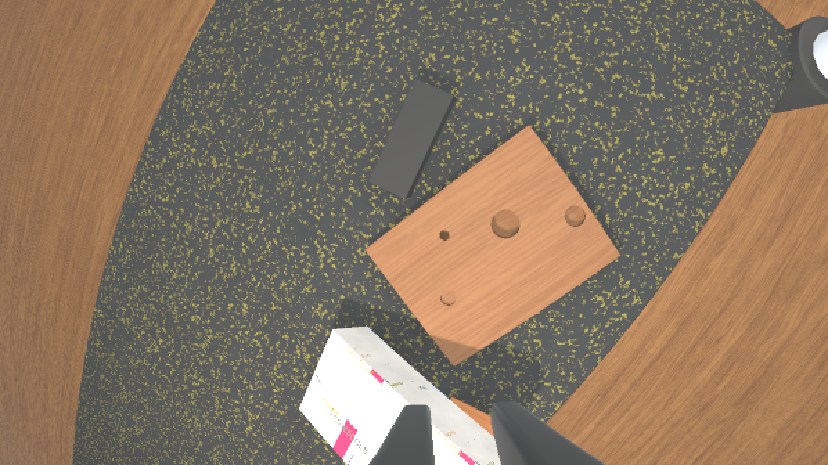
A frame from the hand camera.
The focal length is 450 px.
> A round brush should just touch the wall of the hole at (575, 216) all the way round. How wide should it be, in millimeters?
roughly 19 mm
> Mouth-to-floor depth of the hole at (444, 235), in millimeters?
roughly 11 mm
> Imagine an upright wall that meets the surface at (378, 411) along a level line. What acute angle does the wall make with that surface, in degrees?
roughly 63°
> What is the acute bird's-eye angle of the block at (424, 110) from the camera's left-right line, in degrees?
roughly 65°
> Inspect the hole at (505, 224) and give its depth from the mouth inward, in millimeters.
roughly 11 mm
